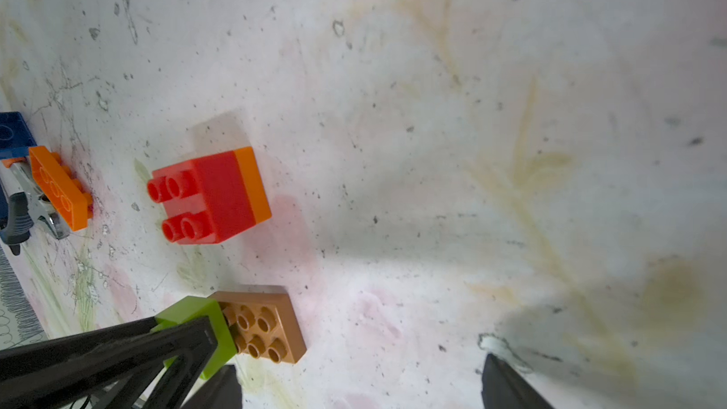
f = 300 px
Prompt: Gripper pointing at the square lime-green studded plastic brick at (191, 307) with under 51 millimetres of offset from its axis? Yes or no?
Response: No.

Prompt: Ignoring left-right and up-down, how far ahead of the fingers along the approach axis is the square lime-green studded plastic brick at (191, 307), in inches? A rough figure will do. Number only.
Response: 2

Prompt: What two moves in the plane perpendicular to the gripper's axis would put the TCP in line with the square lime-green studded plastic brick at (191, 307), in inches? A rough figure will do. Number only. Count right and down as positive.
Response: (-4, 1)

